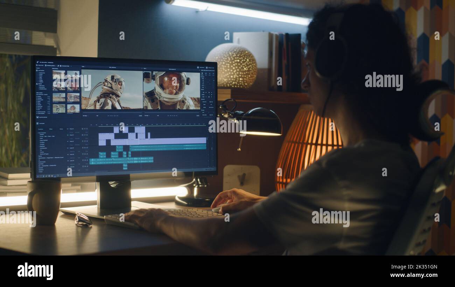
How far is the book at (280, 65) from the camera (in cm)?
183.5
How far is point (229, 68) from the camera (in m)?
1.673
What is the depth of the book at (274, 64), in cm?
183.2
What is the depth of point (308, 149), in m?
1.830
